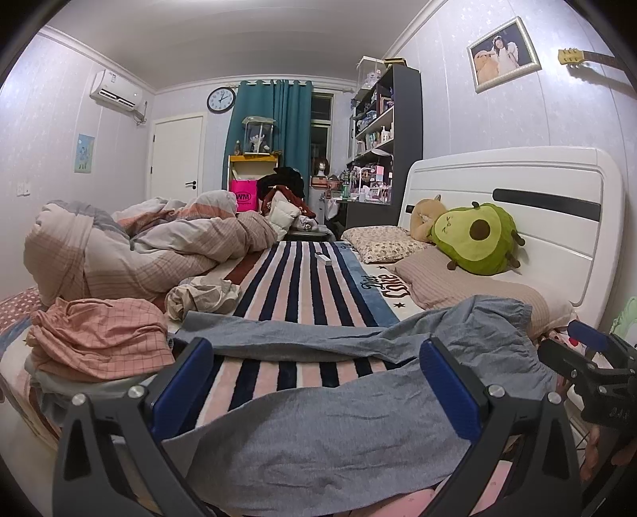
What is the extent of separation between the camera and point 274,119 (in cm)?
274.4

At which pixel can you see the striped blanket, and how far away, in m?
[314, 286], 0.840 m

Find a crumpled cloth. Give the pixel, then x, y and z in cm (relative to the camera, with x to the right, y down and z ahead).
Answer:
(203, 294), at (-26.9, 6.3, 53.4)

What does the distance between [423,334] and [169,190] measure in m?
3.611

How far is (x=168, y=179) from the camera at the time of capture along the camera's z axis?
288.7 cm

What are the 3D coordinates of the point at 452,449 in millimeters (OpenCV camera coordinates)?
(198, 264, 238)

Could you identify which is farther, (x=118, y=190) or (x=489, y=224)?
(x=118, y=190)

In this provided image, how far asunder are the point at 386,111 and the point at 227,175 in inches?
81.23

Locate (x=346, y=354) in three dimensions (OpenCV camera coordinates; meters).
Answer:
(0.058, 0.165, 0.443)

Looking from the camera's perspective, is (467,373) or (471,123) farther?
(471,123)

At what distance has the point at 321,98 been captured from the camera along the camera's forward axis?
2.872 m

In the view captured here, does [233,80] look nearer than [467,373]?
No

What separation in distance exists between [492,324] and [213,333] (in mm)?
602

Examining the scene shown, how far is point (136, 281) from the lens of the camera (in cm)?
53.4

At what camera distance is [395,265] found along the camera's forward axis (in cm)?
98.9

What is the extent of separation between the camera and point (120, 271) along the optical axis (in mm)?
494

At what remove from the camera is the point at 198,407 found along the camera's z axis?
291 millimetres

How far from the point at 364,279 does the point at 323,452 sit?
72.9cm

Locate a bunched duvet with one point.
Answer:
[139, 247]

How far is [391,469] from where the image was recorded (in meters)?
0.230

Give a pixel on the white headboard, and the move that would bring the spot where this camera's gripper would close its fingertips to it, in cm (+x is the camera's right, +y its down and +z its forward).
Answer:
[517,179], offset (79.6, -38.6, 54.1)

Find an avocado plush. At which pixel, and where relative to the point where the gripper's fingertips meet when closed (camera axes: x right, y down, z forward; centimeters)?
(473, 238), offset (56.9, -14.2, 61.9)
